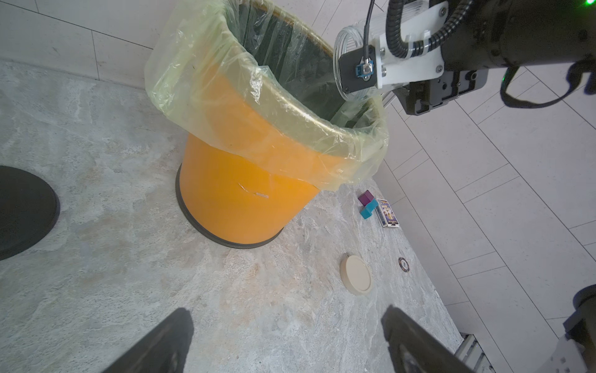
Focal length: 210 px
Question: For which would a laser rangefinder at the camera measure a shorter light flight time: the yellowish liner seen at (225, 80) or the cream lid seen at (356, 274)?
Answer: the yellowish liner

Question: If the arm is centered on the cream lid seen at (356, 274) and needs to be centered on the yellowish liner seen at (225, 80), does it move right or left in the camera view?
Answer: left

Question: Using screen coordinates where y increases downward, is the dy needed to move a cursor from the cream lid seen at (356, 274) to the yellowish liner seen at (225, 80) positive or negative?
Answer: negative

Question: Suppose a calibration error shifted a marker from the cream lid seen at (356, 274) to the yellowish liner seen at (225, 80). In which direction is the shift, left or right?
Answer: left

